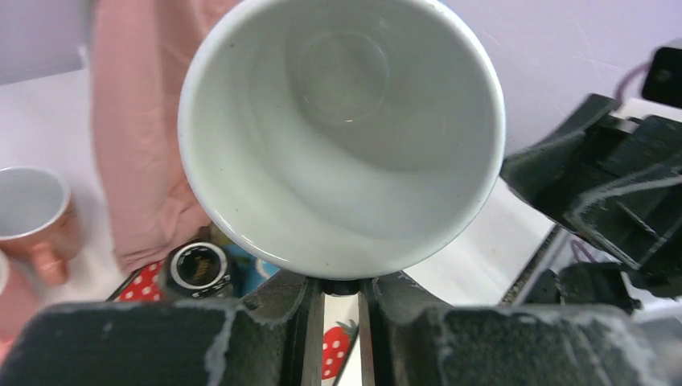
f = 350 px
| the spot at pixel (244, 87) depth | 92 mm |
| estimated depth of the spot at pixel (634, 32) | 541 mm |
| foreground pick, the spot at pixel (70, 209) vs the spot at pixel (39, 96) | the spot at pixel (70, 209) |
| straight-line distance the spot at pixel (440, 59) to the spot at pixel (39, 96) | 631 mm |
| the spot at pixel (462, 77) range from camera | 80 mm |
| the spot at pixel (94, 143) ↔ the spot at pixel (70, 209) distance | 106 mm |
